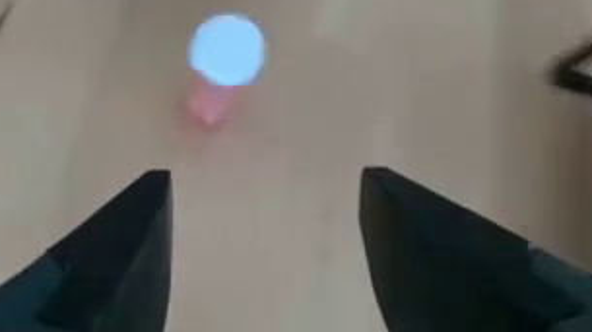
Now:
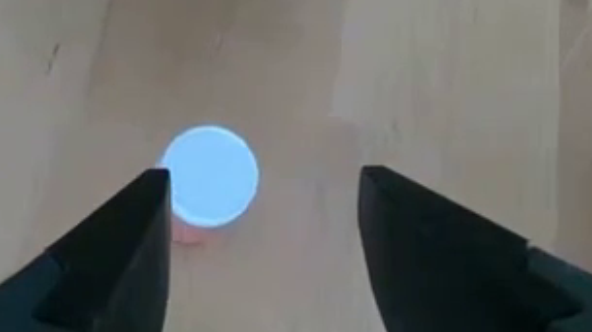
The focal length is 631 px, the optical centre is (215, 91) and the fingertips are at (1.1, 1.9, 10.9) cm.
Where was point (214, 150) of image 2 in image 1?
[231, 26]
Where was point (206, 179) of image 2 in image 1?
[224, 44]
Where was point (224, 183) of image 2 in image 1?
[240, 46]
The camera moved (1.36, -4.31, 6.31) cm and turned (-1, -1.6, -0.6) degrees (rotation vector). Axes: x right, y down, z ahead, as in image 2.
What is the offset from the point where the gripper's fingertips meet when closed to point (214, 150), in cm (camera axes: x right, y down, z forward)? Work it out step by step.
Match in image 1: (231, 26)
Lens distortion: small
Corrected for the turn = (231, 26) rotated by (1, 1.6, 0.6) degrees = (249, 15)
Parallax in y = 15 − 150 = -135 px
Pixels from centre = 15 − 91 = -76 px
Depth = (focal length × move down − pixels from centre × move ahead) ÷ parallax = (631 × (-4.31) − (-76) × 6.31) ÷ (-135) = (-2719.61 − (-479.56)) ÷ (-135) = -2240.05 ÷ (-135) = 16.6 cm
Right of the camera = (x − centre x) × depth ÷ focal length = (214 − 215) × 16.6 ÷ 631 = 0.0 cm
Down from the camera = (y − centre y) × depth ÷ focal length = (150 − 91) × 16.6 ÷ 631 = 1.6 cm
From the fingertips = (right, down, depth) − fingertips = (0.0, 1.6, 16.6) − (1.1, 1.9, 10.9) = (-1.1, -0.3, 5.7) cm
Between the fingers? no
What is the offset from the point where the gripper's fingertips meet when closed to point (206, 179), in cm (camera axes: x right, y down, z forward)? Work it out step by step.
Match in image 1: (224, 44)
Lens distortion: small
Corrected for the turn = (224, 44) rotated by (1, 1.6, 0.6) degrees = (242, 33)
Parallax in y = 33 − 179 = -146 px
Pixels from centre = 33 − 91 = -58 px
Depth = (focal length × move down − pixels from centre × move ahead) ÷ parallax = (631 × (-4.31) − (-58) × 6.31) ÷ (-146) = (-2719.61 − (-365.98)) ÷ (-146) = -2353.63 ÷ (-146) = 16.1 cm
Right of the camera = (x − centre x) × depth ÷ focal length = (206 − 215) × 16.1 ÷ 631 = -0.2 cm
Down from the camera = (y − centre y) × depth ÷ focal length = (179 − 91) × 16.1 ÷ 631 = 2.2 cm
From the fingertips = (right, down, depth) − fingertips = (-0.2, 2.2, 16.1) − (1.1, 1.9, 10.9) = (-1.3, 0.3, 5.2) cm
Between the fingers? no
